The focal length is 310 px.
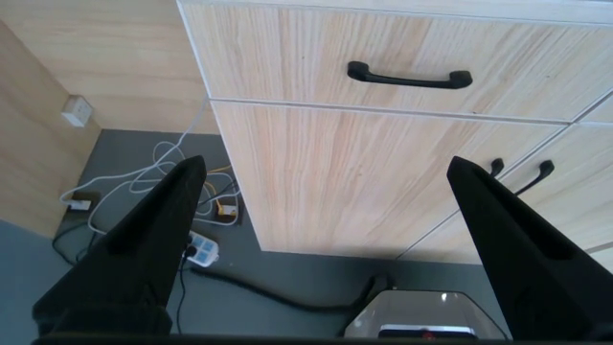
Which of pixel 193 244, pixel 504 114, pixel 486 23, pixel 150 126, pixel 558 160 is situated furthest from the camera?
pixel 150 126

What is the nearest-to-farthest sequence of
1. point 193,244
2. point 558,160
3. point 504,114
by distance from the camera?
point 504,114 < point 558,160 < point 193,244

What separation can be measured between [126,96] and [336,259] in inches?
33.49

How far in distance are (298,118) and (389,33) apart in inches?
6.07

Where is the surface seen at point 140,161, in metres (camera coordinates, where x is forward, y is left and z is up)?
(1.126, 0.581, 0.055)

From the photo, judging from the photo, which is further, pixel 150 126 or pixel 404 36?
pixel 150 126

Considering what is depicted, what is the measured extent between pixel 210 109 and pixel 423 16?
891 millimetres

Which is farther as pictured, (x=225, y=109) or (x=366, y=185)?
(x=366, y=185)

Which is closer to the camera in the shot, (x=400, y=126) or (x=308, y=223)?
(x=400, y=126)

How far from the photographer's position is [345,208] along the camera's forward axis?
2.164 feet

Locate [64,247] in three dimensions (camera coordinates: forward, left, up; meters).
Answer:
(1.001, 0.751, -0.220)

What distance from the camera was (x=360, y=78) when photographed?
324 millimetres

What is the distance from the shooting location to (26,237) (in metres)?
1.011

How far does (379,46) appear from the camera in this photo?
0.993 feet

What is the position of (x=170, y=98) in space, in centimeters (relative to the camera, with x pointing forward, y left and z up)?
(102.2, 43.3, 25.1)

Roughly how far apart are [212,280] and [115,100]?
66.2 cm

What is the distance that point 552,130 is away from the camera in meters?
0.407

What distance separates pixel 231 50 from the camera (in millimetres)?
315

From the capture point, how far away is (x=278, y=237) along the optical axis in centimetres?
84.8

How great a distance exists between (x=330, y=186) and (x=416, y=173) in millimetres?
146

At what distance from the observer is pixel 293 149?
0.473 meters

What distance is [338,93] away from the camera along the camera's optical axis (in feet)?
1.191

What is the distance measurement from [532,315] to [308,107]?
0.331m
